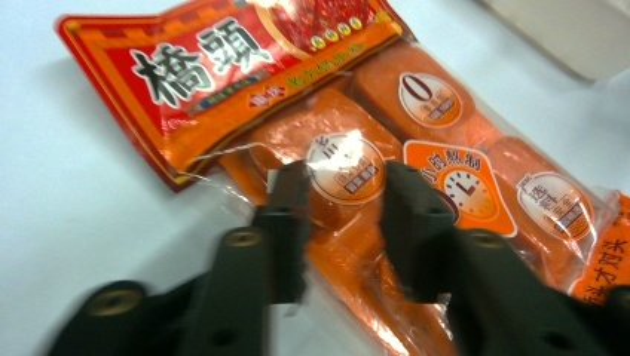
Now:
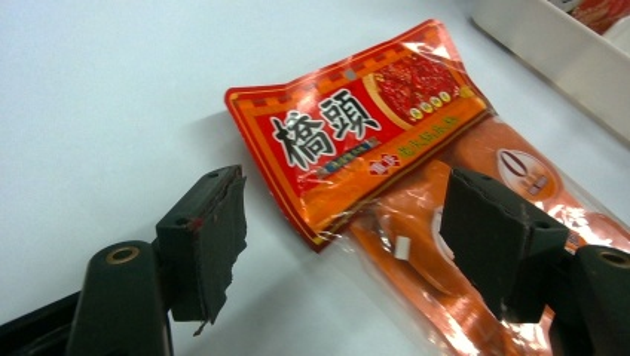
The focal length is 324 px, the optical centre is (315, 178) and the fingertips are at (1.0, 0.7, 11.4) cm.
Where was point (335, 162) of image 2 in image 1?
[212, 98]
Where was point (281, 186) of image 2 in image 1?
[139, 125]
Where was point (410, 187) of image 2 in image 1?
[291, 117]
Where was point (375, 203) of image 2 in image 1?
[247, 135]
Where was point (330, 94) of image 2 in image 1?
[213, 24]
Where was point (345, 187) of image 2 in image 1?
[218, 122]
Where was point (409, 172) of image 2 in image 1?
[293, 102]
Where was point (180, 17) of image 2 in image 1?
out of view
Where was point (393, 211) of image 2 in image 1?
[266, 142]
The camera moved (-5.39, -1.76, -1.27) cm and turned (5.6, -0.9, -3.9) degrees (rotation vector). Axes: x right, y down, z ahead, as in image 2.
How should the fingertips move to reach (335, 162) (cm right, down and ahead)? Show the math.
Match in image 1: (212, 98)
Lens distortion: small
With the camera's turn undone = (212, 98) rotated by (-5.6, 0.9, 3.9) degrees = (224, 125)
Disparity in x = 224 - 335 = -111 px
Pixels from centre = 224 - 315 = -91 px
Depth = (focal length * move right - pixels from centre * move ahead) / disparity = (324 * (-5.39) - (-91) * (-1.27)) / (-111) = (-1746.36 - 115.57) / (-111) = -1861.93 / (-111) = 16.8 cm
Right of the camera = (x - centre x) * depth / focal length = (335 - 315) * 16.8 / 324 = 1.0 cm
Down from the camera = (y - centre y) * depth / focal length = (162 - 178) * 16.8 / 324 = -0.8 cm
Offset = (right, down, depth) - fingertips = (1.0, -0.8, 16.8) - (1.0, 0.7, 11.4) = (0.0, -1.5, 5.4) cm
Would the fingertips close on that exact spot? no
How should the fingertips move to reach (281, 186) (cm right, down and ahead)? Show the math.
Match in image 1: (139, 125)
Lens distortion: small
With the camera's turn undone = (139, 125) rotated by (-5.6, 0.9, 3.9) degrees = (151, 146)
Disparity in x = 151 - 281 = -130 px
Pixels from centre = 151 - 315 = -164 px
Depth = (focal length * move right - pixels from centre * move ahead) / disparity = (324 * (-5.39) - (-164) * (-1.27)) / (-130) = (-1746.36 - 208.28) / (-130) = -1954.64 / (-130) = 15.0 cm
Right of the camera = (x - centre x) * depth / focal length = (281 - 315) * 15.0 / 324 = -1.6 cm
Down from the camera = (y - centre y) * depth / focal length = (186 - 178) * 15.0 / 324 = 0.4 cm
Offset = (right, down, depth) - fingertips = (-1.6, 0.4, 15.0) - (1.0, 0.7, 11.4) = (-2.6, -0.3, 3.6) cm
Would the fingertips close on that exact spot? no
